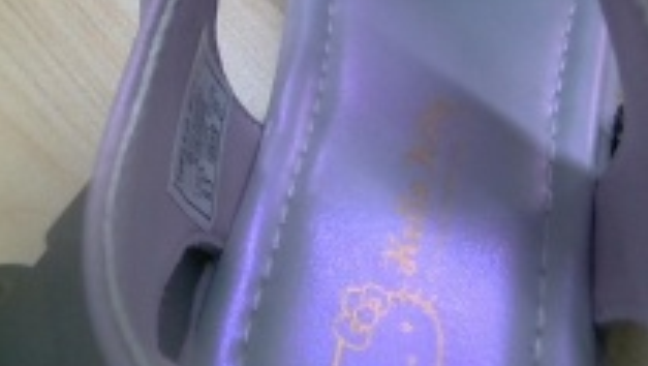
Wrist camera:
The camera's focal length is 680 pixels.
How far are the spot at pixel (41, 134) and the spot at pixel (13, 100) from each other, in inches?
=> 0.4 in
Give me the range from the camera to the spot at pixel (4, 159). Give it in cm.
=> 11.8 cm
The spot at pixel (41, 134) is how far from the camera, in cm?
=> 12.0 cm
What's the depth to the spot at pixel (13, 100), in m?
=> 0.123 m
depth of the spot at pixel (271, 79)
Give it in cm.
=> 10.7 cm
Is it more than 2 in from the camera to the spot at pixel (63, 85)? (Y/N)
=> Y
